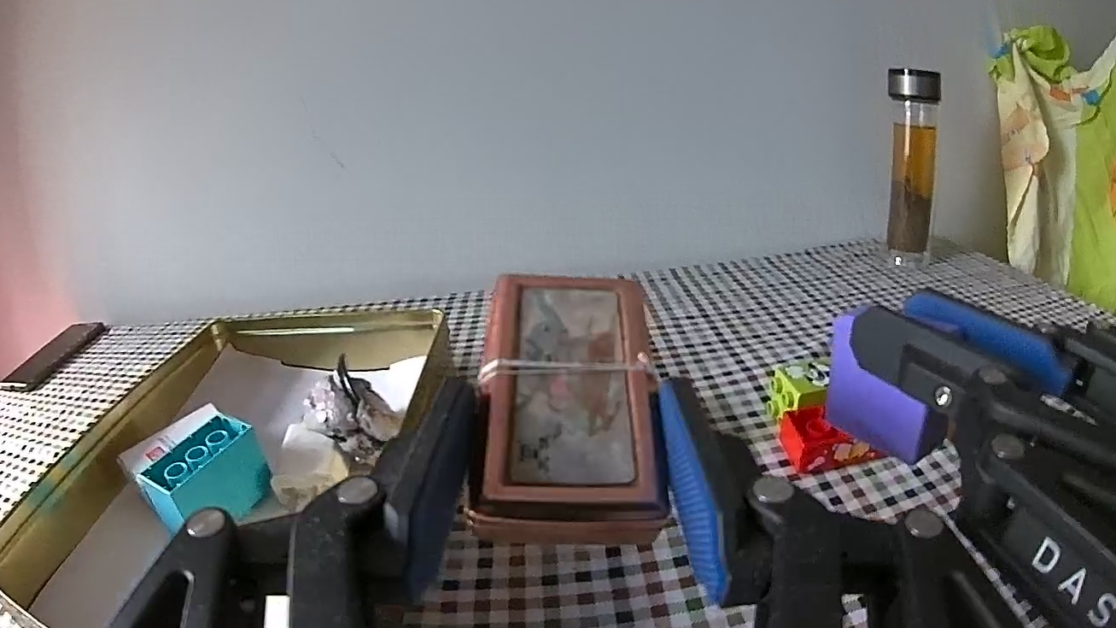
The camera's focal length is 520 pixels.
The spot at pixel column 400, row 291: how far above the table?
0 millimeters
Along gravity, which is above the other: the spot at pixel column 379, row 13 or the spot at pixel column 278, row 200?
The spot at pixel column 379, row 13
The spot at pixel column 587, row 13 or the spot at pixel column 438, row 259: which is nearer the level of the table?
The spot at pixel column 438, row 259
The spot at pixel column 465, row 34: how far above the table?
247 millimeters
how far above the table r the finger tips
109 millimeters
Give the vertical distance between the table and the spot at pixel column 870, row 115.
159 millimeters
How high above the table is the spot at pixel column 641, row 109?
163 millimeters
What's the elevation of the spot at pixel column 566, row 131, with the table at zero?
146 millimeters
